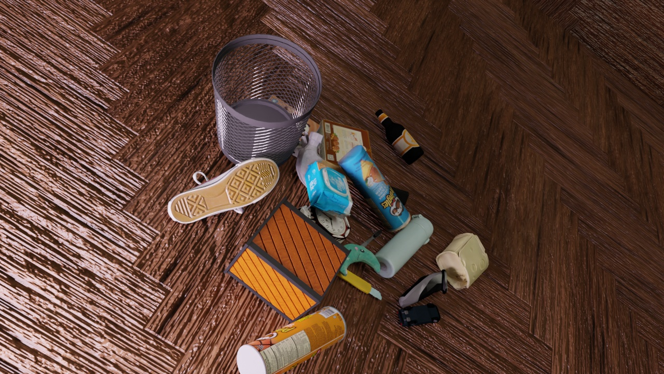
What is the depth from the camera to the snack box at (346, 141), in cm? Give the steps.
Edge pixels: (318, 149), (371, 148)
Physical size parallel to the image plane ≈ 14.0 cm
Size in pixels = √((371 − 318)² + (149 − 148)²) = 53 px
Focal length ≈ 480 px
Depth = focal length × physical size / size in pixels = 480 × 14.0 / 53 = 126.8 cm
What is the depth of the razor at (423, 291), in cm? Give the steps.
Edge pixels: (399, 297), (447, 281)
Physical size parallel to the image plane ≈ 12.1 cm
Size in pixels = √((447 − 399)² + (297 − 281)²) = 51 px
Depth = focal length × physical size / size in pixels = 480 × 12.1 / 51 = 113.9 cm
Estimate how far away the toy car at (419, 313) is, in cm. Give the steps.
Edge pixels: (398, 318), (439, 311)
Physical size parallel to the image plane ≈ 9.5 cm
Size in pixels = √((439 − 398)² + (318 − 311)²) = 42 px
Depth = focal length × physical size / size in pixels = 480 × 9.5 / 42 = 108.6 cm
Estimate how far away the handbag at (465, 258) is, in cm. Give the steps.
Edge pixels: (481, 243), (446, 279)
Physical size parallel to the image plane ≈ 13.1 cm
Size in pixels = √((481 − 446)² + (279 − 243)²) = 50 px
Depth = focal length × physical size / size in pixels = 480 × 13.1 / 50 = 125.8 cm
